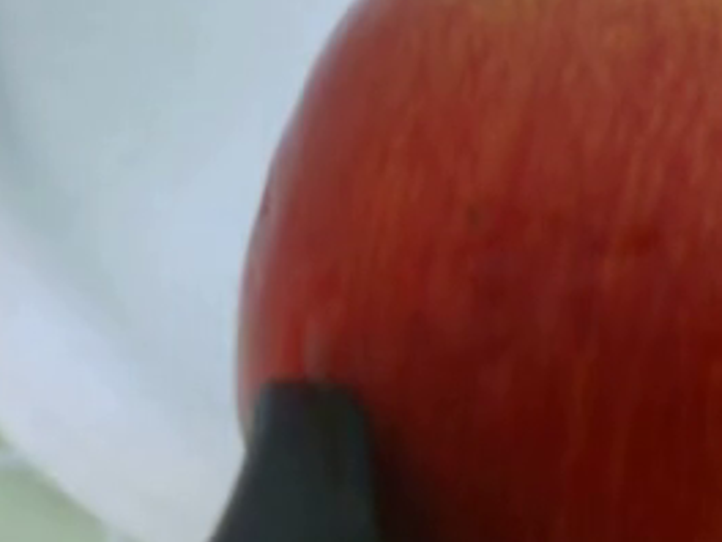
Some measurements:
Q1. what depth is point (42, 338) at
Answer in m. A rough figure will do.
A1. 0.25 m

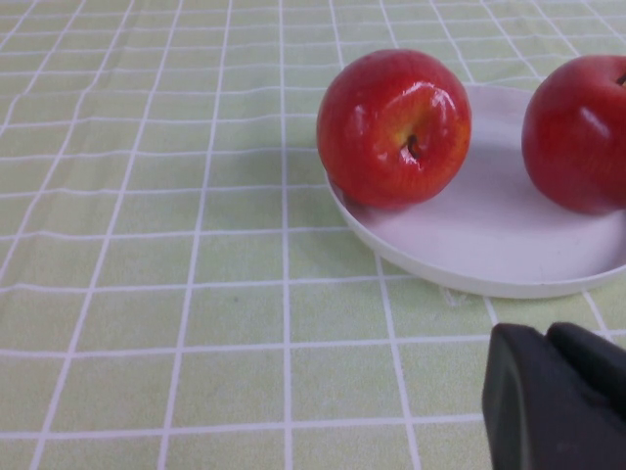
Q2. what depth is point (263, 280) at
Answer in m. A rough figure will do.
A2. 0.30 m

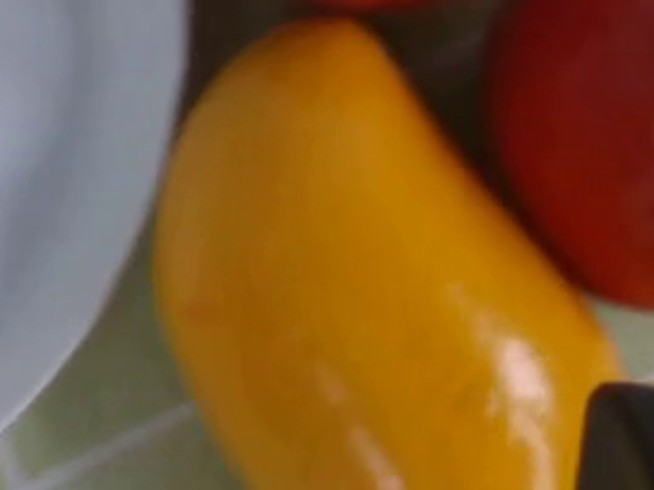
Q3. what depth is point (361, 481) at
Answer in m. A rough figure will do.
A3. 0.24 m

